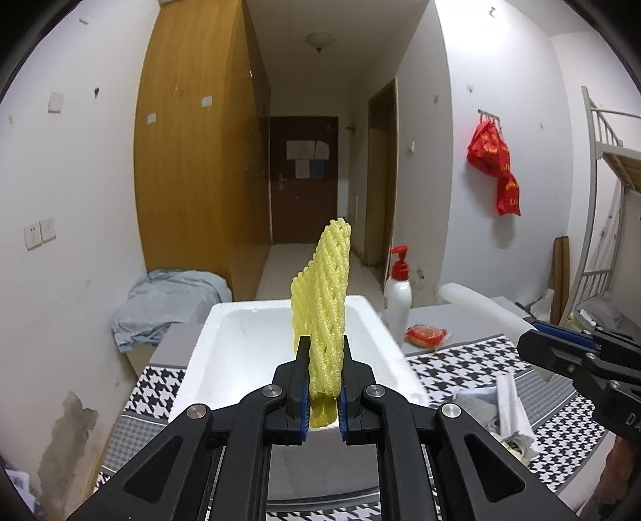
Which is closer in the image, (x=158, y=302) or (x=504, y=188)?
(x=158, y=302)

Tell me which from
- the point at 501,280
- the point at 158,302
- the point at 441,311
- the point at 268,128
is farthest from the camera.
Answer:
the point at 268,128

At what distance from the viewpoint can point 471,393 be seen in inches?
11.11

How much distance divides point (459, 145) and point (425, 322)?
1182 mm

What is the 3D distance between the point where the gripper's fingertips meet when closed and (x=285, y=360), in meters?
0.181

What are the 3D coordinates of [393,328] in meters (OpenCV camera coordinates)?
(0.114, 0.079, 0.380)

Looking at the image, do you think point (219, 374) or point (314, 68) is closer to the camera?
point (219, 374)

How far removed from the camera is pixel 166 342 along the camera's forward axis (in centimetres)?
43.5

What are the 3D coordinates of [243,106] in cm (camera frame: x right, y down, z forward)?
(-58.8, -128.3, 143.3)

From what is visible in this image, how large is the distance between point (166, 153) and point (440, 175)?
1615mm

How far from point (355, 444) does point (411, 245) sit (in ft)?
6.170

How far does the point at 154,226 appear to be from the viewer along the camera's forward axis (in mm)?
1194

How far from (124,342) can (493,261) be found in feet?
7.314

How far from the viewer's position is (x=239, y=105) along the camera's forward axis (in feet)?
4.366

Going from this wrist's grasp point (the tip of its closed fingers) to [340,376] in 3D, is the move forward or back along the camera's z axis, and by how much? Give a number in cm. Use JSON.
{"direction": "back", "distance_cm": 4.3}

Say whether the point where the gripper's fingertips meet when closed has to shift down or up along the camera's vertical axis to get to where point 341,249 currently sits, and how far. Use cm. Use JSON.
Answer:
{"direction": "up", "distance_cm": 5.0}

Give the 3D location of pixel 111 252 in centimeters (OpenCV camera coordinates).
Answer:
(-108.2, -13.5, 91.9)

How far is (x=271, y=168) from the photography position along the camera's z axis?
3.418 m

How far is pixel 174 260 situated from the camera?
4.247 feet

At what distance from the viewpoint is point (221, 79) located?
92.4 cm

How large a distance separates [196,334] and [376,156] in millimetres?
2660

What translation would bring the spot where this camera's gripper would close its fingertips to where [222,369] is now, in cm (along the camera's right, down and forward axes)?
(-9.6, 5.3, 8.2)

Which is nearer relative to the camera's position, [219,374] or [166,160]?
[219,374]

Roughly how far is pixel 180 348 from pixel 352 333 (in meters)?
0.367

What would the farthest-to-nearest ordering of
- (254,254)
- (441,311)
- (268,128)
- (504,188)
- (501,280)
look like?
(268,128), (254,254), (501,280), (504,188), (441,311)

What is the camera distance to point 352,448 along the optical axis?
0.462ft

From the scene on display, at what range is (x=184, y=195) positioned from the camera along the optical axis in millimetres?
1158
